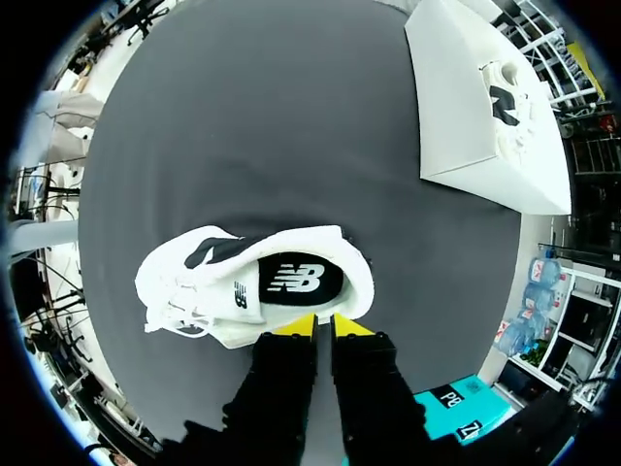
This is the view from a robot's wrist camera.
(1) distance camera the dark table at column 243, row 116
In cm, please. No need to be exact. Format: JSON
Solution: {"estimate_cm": 22}
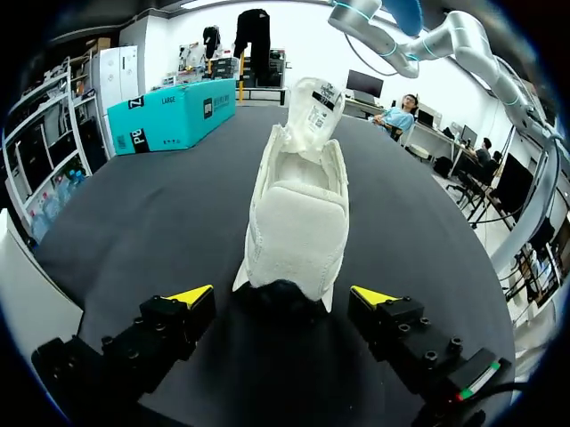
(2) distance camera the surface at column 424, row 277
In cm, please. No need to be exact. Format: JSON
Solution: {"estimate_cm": 18}
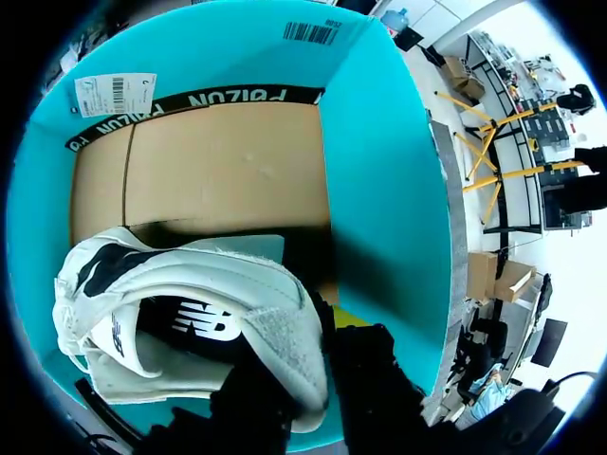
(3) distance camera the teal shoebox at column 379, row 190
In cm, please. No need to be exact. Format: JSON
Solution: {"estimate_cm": 13}
